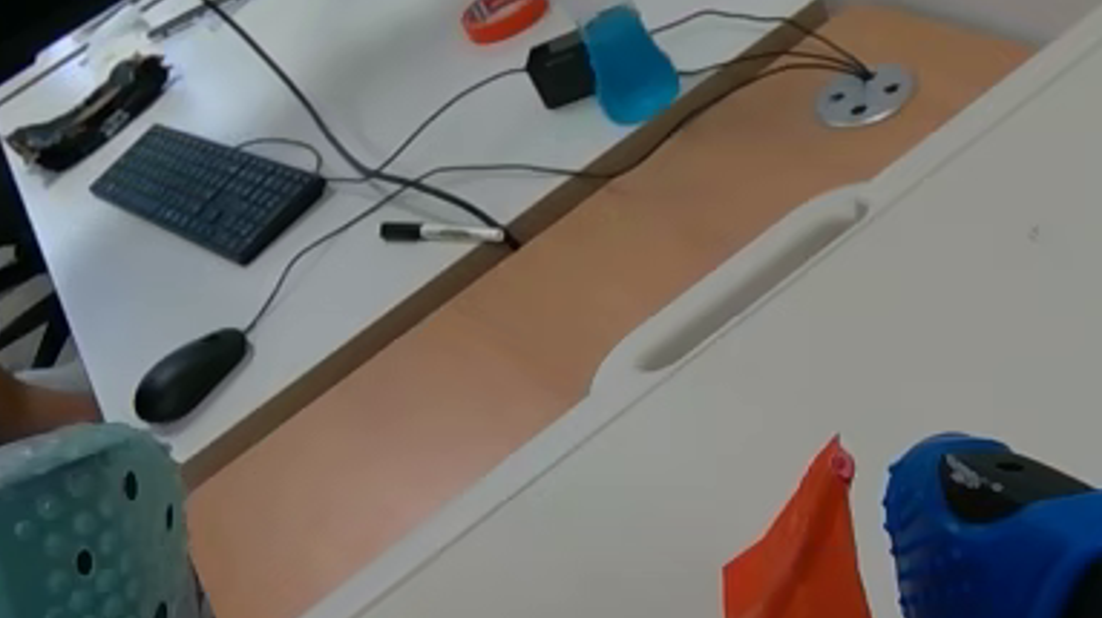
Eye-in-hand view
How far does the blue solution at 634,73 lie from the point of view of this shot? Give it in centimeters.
89.5
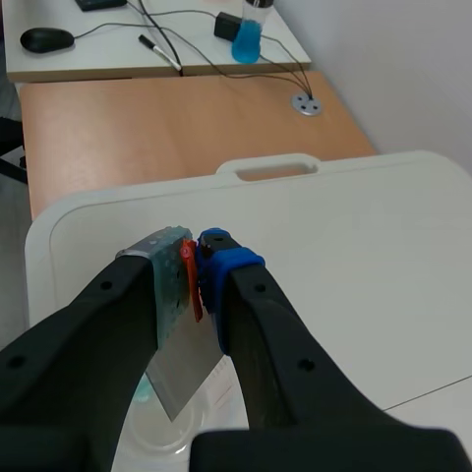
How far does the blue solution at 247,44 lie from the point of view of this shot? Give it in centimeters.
86.6
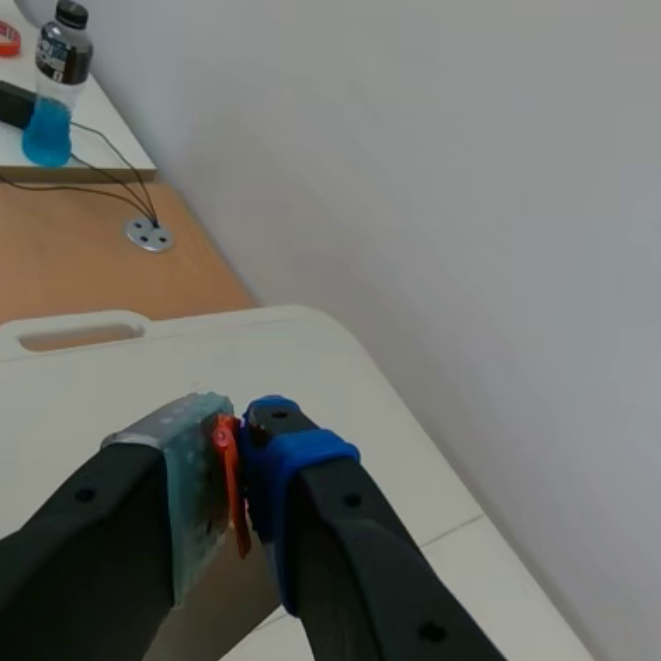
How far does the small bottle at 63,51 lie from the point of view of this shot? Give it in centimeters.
83.5
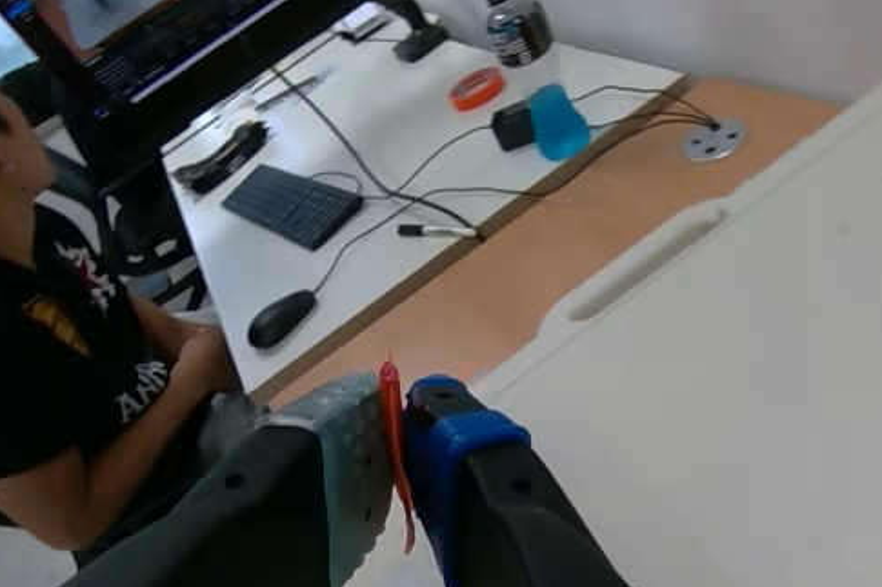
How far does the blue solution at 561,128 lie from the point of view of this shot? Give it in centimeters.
87.4
